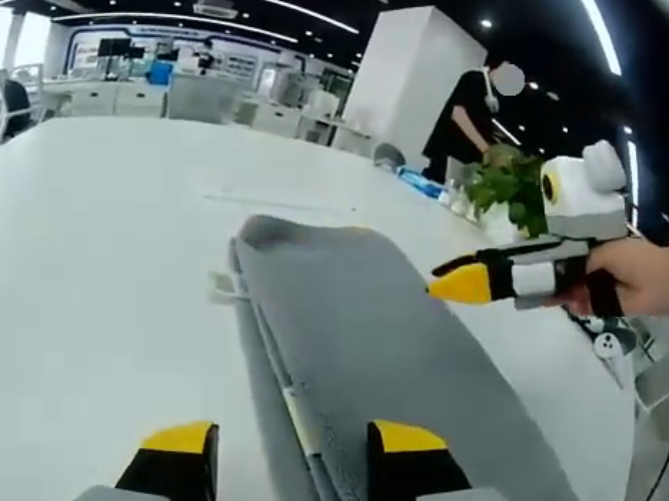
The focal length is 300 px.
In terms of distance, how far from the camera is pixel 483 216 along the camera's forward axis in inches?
32.72

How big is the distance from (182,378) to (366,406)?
0.098 meters

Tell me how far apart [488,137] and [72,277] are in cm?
192.4

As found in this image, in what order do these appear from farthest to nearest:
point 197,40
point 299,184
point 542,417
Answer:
point 197,40
point 299,184
point 542,417

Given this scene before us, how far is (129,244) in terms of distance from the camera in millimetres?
212

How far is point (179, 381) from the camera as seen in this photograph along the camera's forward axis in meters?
0.133

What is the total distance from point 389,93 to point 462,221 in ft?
9.353

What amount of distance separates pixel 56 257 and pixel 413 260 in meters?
0.398

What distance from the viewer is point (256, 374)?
15.8cm

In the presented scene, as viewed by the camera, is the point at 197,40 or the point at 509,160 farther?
the point at 197,40

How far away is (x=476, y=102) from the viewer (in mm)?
1477

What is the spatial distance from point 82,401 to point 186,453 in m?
0.084

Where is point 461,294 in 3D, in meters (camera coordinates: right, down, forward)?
(0.095, 0.031, 0.212)

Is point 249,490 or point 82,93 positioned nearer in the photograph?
point 249,490

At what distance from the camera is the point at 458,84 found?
1.494m

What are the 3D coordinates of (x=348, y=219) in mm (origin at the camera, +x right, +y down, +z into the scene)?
(20, -46, 438)

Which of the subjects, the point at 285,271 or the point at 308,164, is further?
the point at 308,164

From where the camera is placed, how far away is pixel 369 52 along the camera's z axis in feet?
11.271

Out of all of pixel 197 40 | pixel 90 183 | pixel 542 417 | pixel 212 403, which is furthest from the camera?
pixel 197 40

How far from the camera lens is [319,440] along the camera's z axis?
126 mm

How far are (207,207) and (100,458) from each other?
279mm

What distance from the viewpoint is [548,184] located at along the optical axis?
0.656 ft

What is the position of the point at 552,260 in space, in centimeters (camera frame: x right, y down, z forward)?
(15.5, 0.1, 17.4)
